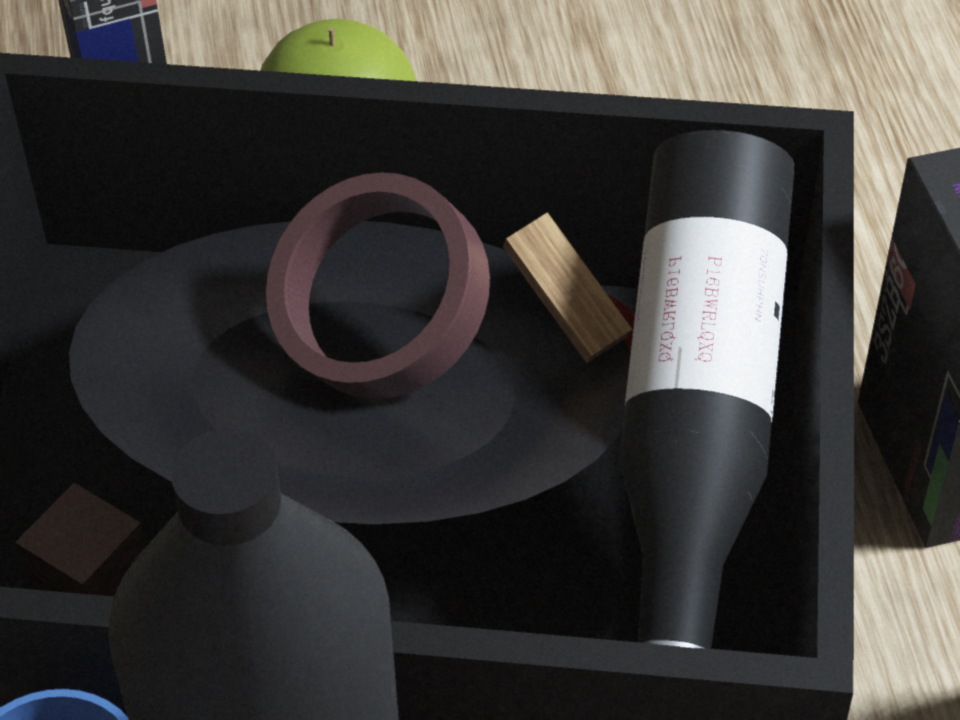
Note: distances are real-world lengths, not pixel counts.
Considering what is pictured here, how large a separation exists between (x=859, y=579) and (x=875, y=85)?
0.315m

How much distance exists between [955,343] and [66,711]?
381 mm

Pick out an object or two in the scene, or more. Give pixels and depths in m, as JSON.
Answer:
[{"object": "plate", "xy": [329, 443], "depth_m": 0.894}, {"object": "block", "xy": [80, 545], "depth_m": 0.928}]

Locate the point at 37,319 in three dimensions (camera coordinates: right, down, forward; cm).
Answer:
(-21.5, -2.0, 105.7)

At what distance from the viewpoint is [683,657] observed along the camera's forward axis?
79.9 cm

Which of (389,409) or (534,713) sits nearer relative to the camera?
(534,713)

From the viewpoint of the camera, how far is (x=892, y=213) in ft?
3.609

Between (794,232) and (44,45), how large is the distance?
1.417ft

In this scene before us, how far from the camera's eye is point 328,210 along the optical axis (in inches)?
36.61

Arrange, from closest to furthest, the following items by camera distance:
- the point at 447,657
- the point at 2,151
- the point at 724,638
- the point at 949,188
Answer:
the point at 447,657
the point at 949,188
the point at 724,638
the point at 2,151

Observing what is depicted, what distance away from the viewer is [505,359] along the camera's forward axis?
959 millimetres

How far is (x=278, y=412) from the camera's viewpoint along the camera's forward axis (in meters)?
0.910

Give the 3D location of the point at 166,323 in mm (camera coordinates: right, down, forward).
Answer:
(-137, -16, 951)

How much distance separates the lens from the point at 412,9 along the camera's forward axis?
1.199m

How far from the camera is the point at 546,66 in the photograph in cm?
116.9

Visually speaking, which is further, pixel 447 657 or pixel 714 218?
pixel 714 218

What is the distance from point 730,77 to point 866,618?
34.1 cm

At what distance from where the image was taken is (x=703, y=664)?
798mm
